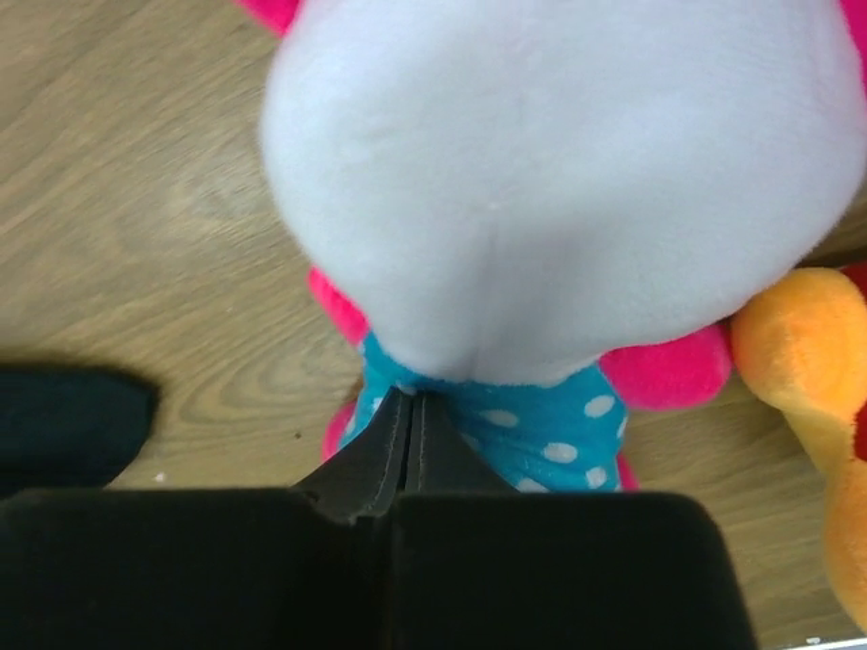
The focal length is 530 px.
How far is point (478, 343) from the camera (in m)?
0.11
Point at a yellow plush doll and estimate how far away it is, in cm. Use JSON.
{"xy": [799, 337], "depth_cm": 13.4}
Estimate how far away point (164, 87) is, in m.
0.17
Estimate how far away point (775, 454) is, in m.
0.19
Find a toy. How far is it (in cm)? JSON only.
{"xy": [539, 188], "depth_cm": 9.3}
